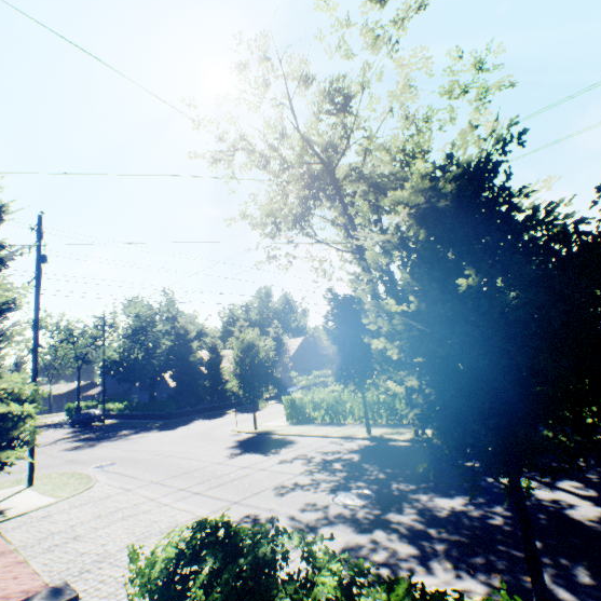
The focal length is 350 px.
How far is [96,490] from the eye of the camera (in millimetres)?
11954

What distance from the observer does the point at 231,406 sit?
39.3m

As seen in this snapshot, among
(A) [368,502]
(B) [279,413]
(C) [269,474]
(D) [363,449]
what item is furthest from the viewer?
(B) [279,413]

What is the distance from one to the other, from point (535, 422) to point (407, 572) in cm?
361

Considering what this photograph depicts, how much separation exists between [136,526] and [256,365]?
13062 millimetres

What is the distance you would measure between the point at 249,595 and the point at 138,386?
6018cm

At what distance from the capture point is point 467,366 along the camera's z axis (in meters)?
4.79

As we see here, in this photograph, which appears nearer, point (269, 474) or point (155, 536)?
point (155, 536)

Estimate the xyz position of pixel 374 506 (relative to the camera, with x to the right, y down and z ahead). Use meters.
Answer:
(1.78, 4.95, 8.31)

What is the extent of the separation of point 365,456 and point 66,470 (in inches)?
529

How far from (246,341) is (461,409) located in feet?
61.3

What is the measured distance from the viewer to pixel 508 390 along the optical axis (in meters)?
3.65

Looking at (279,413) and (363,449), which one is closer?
(363,449)

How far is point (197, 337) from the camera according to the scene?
4351 centimetres

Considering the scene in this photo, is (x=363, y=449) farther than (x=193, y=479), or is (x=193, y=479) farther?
(x=363, y=449)

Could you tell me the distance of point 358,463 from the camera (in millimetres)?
12137

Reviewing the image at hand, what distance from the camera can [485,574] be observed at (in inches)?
213

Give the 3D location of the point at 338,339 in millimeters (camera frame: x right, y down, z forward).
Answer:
(1768, 1851, 16398)

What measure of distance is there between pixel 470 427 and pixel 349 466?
8.85 m

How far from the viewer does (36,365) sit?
1425 centimetres

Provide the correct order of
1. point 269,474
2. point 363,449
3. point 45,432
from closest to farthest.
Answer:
point 269,474 < point 363,449 < point 45,432

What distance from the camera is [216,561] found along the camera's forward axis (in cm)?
338

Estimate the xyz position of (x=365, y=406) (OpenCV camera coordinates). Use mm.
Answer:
(3097, 5104, 16697)
